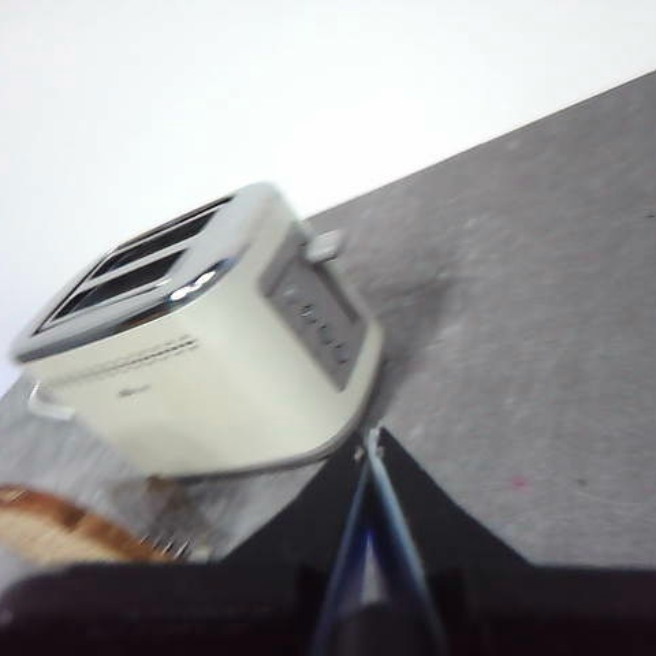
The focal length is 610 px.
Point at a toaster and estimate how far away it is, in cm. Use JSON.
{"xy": [215, 347], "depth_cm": 39.8}
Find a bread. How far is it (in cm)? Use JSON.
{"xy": [51, 532], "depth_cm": 38.5}
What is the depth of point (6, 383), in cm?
141.1
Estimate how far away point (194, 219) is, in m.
0.482
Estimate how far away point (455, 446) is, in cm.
41.6
